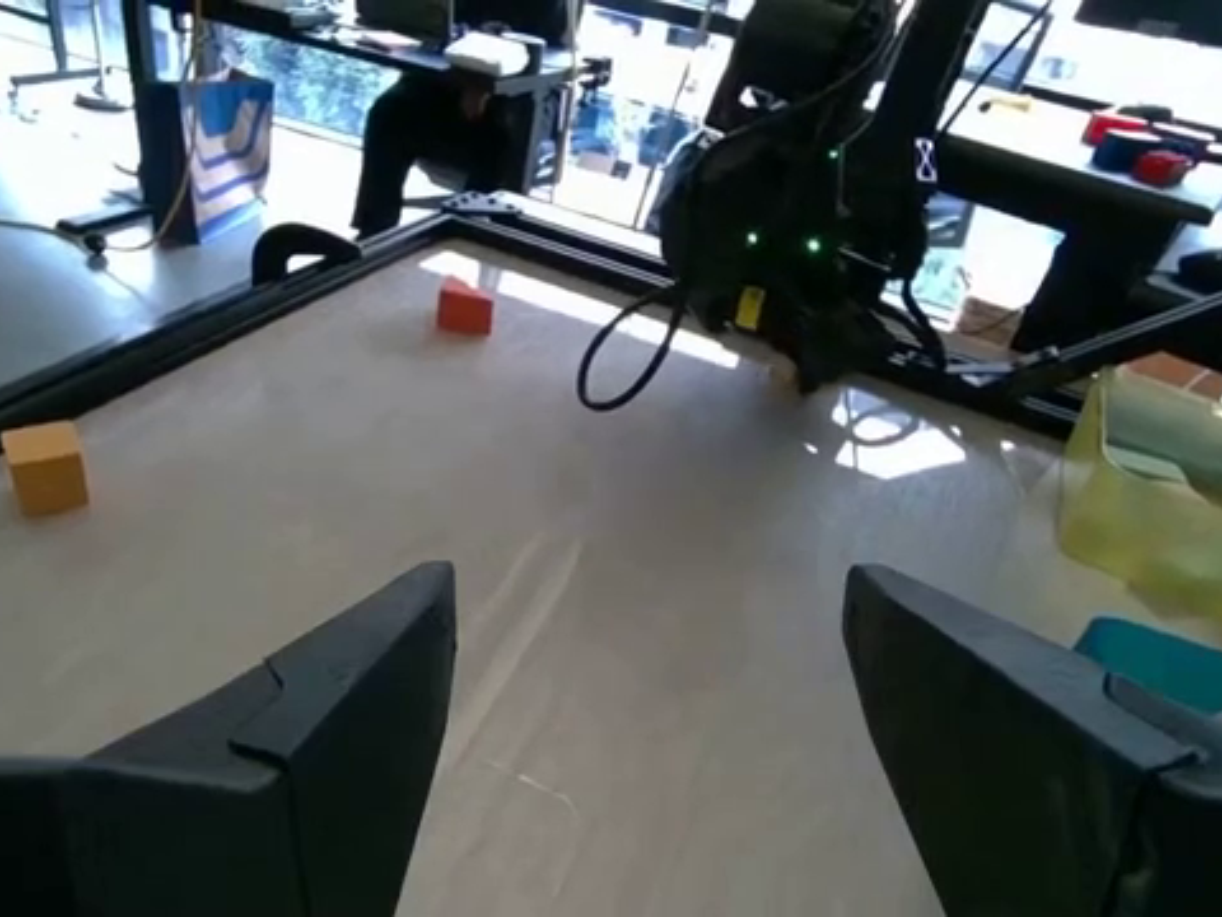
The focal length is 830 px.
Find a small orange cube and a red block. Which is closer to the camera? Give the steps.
Small orange cube: at (47, 469), depth: about 38.1 cm
Red block: at (464, 309), depth: about 62.2 cm
Compare the depths: 38.1 < 62.2
Closer to the camera: small orange cube
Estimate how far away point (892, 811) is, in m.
0.34
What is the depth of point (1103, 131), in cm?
103.3
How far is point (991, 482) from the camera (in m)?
0.58
